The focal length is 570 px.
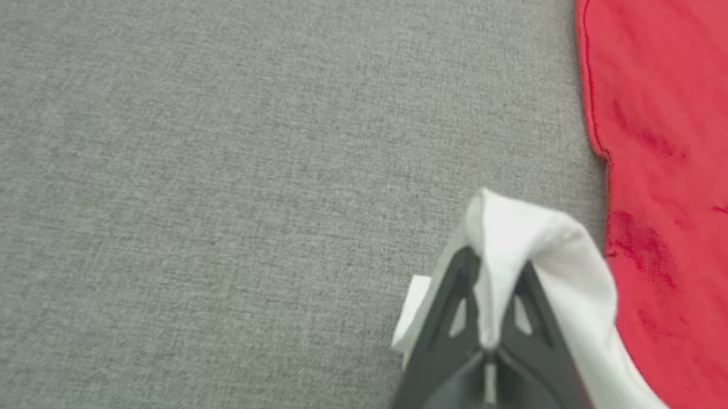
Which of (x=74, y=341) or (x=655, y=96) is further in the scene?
(x=655, y=96)

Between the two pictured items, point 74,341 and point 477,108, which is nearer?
point 74,341

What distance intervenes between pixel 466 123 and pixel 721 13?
0.202 metres

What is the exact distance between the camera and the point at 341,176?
7.93 inches

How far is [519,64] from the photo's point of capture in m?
0.248

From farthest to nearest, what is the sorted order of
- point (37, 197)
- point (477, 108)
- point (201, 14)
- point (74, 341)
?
point (201, 14) → point (477, 108) → point (37, 197) → point (74, 341)

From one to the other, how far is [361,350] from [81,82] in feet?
0.465

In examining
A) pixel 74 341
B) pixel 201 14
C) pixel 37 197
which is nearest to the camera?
pixel 74 341

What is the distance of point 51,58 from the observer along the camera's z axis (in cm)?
22.9

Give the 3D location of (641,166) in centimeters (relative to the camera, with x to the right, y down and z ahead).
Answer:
(11.1, -1.6, 21.3)

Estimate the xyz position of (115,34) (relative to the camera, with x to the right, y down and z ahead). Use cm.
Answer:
(-9.5, -6.6, 23.9)

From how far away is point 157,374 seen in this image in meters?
0.160

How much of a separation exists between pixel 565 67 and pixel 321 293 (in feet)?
0.517

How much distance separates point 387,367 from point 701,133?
0.175 meters

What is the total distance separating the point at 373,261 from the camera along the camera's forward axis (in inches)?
7.19

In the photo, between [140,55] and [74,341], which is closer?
[74,341]

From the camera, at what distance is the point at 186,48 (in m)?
0.237

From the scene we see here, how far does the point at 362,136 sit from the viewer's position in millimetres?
214

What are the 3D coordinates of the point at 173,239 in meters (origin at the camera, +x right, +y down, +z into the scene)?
(-0.057, 0.011, 0.184)

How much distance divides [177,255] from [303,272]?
0.037m

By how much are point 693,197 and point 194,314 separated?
7.24 inches

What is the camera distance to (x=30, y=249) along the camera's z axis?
180mm

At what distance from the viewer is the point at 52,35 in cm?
23.7
